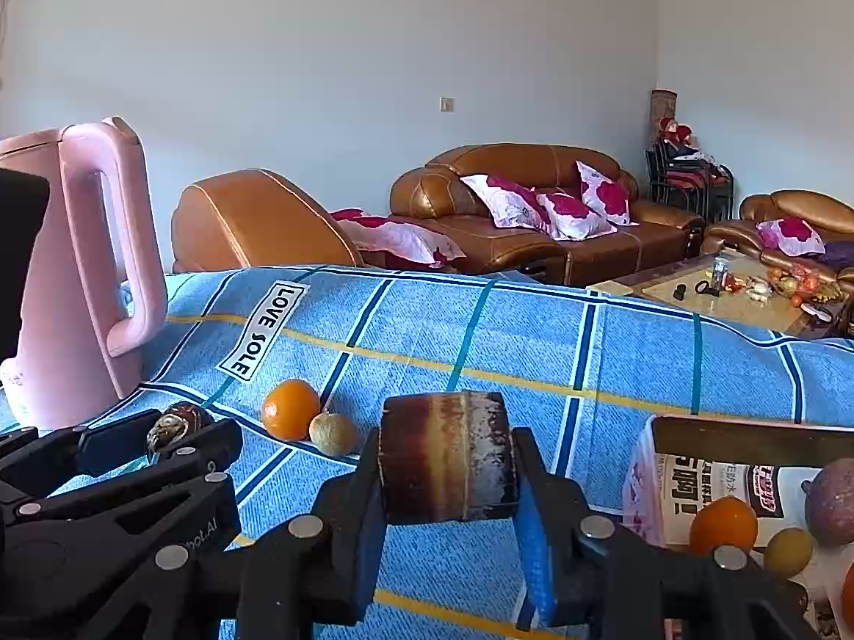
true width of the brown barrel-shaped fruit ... 31 mm
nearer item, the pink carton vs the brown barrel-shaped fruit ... the brown barrel-shaped fruit
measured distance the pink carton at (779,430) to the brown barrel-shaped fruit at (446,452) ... 216 mm
